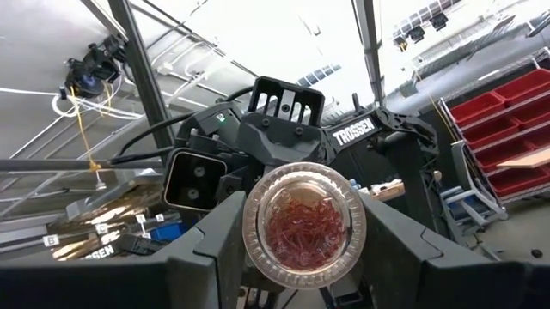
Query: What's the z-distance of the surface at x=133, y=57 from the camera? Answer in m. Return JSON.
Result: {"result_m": 0.60}
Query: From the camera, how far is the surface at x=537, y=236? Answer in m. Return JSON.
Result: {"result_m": 2.62}
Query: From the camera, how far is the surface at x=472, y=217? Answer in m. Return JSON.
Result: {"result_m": 2.52}
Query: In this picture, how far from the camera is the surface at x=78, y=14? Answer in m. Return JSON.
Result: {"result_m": 2.40}
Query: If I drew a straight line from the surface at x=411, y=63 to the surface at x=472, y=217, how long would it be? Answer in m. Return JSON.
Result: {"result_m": 2.63}
